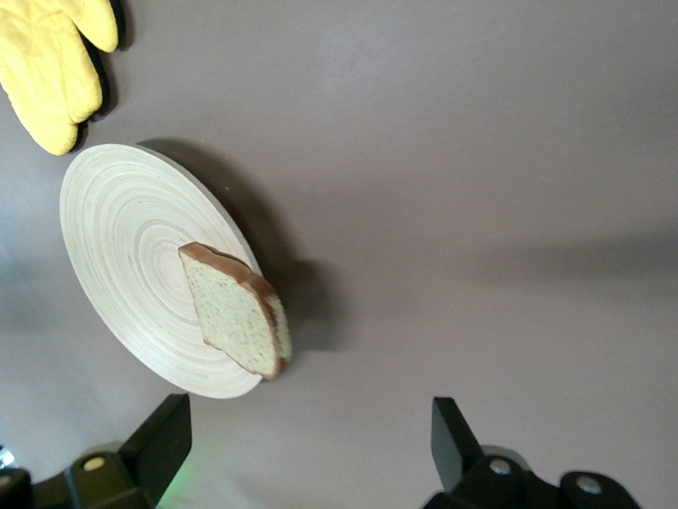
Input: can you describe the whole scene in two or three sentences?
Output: a round, pale plate with a ringed pattern sits on a plain grey surface, with sliced bread resting on its edge. part of a padded mitt shows in the top left corner. the black gripper fingers poke in along the bottom, and the right side of the surface is mostly empty.
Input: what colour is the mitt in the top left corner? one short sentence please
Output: the mitt is yellow.
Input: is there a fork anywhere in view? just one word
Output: no
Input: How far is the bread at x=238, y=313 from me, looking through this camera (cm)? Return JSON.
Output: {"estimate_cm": 35.9}
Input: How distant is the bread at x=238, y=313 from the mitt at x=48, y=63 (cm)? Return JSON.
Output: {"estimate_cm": 31.5}
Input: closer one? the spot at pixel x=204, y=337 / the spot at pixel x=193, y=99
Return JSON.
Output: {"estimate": "spot at pixel x=193, y=99"}
